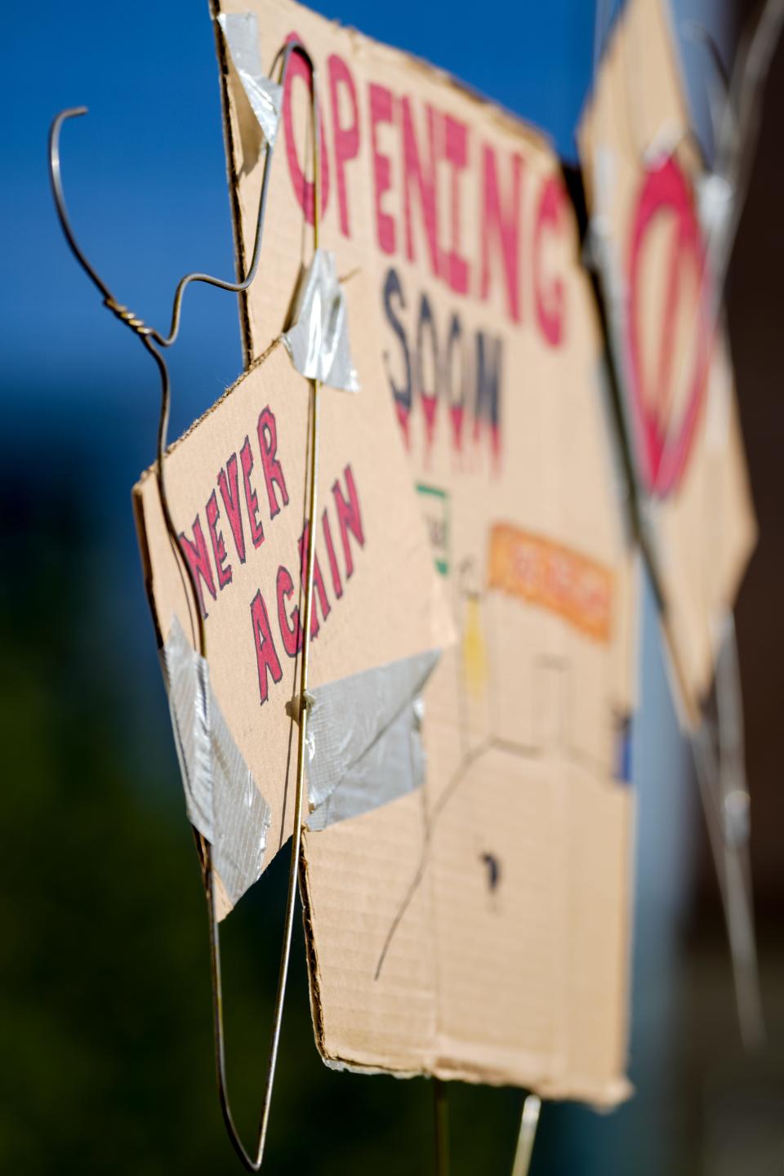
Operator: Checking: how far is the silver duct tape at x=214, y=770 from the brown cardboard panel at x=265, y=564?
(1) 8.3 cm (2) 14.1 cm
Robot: 1
